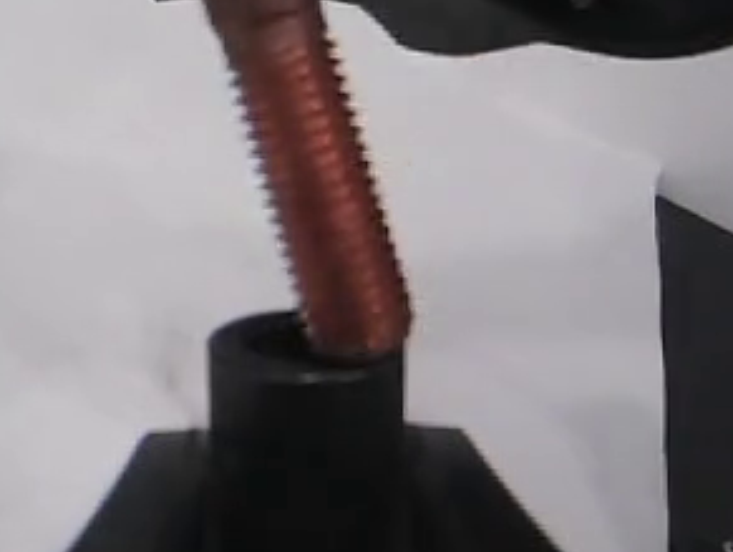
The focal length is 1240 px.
the depth at the spot at (x=593, y=298)? In inches, please.
21.5
Distance of the spot at (x=34, y=207) from the lens? In inches, please.
17.6
What's the distance to the spot at (x=568, y=374) from the camera position? In inches, please.
19.5
Depth estimate for the spot at (x=512, y=165), please. In inches, please.
23.7
Check the photo: how much farther is the spot at (x=419, y=92) than the spot at (x=46, y=51)? In inches, please.
4.1
What's the depth of the spot at (x=709, y=528) in this frame? In inches, please.
18.4
Measure how far the spot at (x=709, y=528) and the spot at (x=419, y=92) are from each other. In inches, please.
10.1
